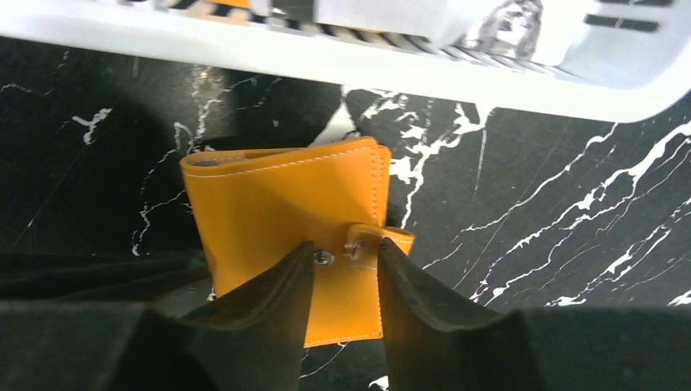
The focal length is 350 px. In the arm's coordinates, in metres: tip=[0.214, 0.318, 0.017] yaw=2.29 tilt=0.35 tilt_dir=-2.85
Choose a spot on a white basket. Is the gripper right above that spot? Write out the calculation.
White basket: at (620, 77)
Spot straight below the gripper: (341, 244)
Gap right in the picture: about 0.087 m
Gap up in the picture: about 0.069 m
Picture right, in the arm's axes = (cos(yaw), sin(yaw)) = (cos(2.29), sin(2.29)) = (-0.659, 0.752)
Picture up, in the arm's axes = (-sin(yaw), cos(yaw)) = (-0.752, -0.659)
Move = gap right * picture right + gap up * picture up = 0.087 * (-0.659, 0.752) + 0.069 * (-0.752, -0.659) = (-0.109, 0.020) m
Target = tip + move = (0.214, 0.318) + (-0.109, 0.020) = (0.105, 0.338) m
Length of the move = sqrt((-0.109)^2 + 0.020^2) = 0.111 m
Lined up (within 0.02 m)? 0.111 >= 0.02, so no
